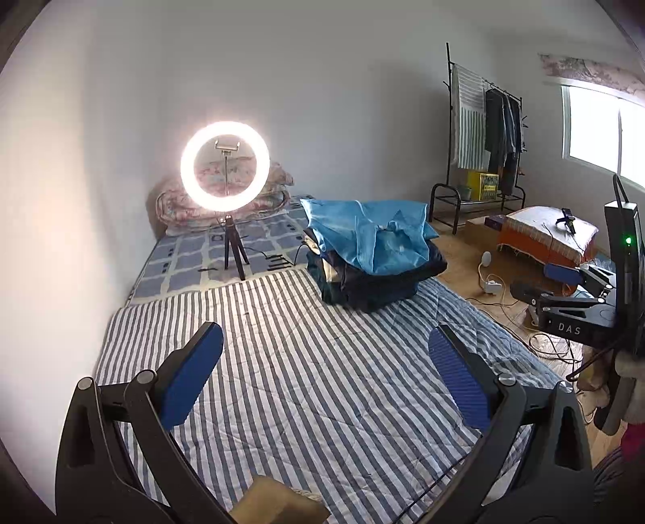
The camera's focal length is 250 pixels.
<question>Work out how much farther the point at [320, 62] lies from the camera than the point at [146, 291] does. In centimetres, please. Round it.</question>
<answer>74</answer>
<question>How much distance separates the camera from the checked cover at [194, 254], in centimetres? Round it.</question>
<answer>95</answer>
<question>Estimate depth: the point at [361, 221]. In centimetres, please. Round it.</question>
<answer>65</answer>
<question>What distance separates the point at [146, 291] from the point at [361, 221], in centimetres? Round it.</question>
<answer>75</answer>
<question>Checking: how far is the point at [306, 95] from my camera right now, in centimetres? Round it.</question>
<answer>152</answer>
<question>what's the real distance the point at [320, 62] to the checked cover at [194, 254]
In centimetres, please. Round it.</question>
<answer>160</answer>
<question>dist the point at [306, 95] to the point at [425, 319], in centimetres? Round it.</question>
<answer>168</answer>
<question>What's the z-distance of the point at [435, 398] from the camera, in centimetres? Round it.</question>
<answer>37</answer>
